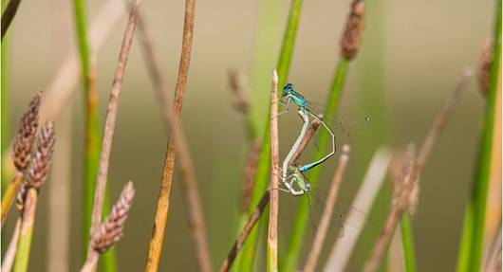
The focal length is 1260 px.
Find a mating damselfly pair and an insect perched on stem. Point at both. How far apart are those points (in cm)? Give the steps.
Mating damselfly pair: at (297, 171), depth ≈ 32.8 cm
Insect perched on stem: at (307, 112), depth ≈ 33.3 cm
Offset in the image plane ≈ 1.6 cm
Depth offset = 33.3 - 32.8 = 0.5 cm
Straight-line distance = √(offset in the image plane² + depth offset²) = √(1.6² + 0.5²) = 1.7 cm
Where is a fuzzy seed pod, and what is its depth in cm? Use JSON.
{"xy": [26, 134], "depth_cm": 28.7}
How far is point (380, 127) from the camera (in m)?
0.433
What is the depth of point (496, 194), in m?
0.381
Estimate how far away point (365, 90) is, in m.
0.440
